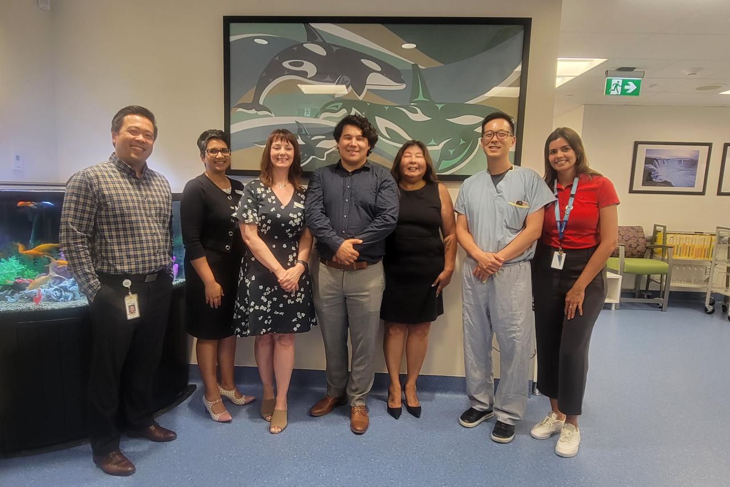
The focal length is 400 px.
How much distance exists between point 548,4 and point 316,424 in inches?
112

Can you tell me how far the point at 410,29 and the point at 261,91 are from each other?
1.01 m

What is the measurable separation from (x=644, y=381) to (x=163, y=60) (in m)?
4.02

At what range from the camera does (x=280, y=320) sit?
2.12m

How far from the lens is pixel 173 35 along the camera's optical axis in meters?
2.55

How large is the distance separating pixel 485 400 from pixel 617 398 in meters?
1.04

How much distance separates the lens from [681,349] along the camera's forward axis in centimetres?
364

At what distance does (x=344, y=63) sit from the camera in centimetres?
249

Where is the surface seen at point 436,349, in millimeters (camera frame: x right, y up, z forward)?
(478, -716, 2688)

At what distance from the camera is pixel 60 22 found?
8.43 feet

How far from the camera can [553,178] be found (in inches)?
84.9

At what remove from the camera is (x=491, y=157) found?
2.13 m

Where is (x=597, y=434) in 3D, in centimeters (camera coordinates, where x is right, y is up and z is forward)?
(131, -108, 225)

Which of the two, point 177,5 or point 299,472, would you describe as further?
point 177,5

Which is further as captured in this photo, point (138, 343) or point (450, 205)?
point (450, 205)

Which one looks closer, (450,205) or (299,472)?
(299,472)

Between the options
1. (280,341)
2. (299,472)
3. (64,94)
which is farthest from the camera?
(64,94)

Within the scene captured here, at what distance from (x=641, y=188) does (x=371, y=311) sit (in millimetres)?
5582

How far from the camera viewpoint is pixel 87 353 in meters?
1.98

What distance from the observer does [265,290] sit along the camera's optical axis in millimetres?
2096

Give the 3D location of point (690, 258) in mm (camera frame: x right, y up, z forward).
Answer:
(4435, -206, 5441)

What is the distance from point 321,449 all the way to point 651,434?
6.08 ft

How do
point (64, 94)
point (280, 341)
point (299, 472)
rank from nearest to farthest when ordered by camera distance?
point (299, 472)
point (280, 341)
point (64, 94)
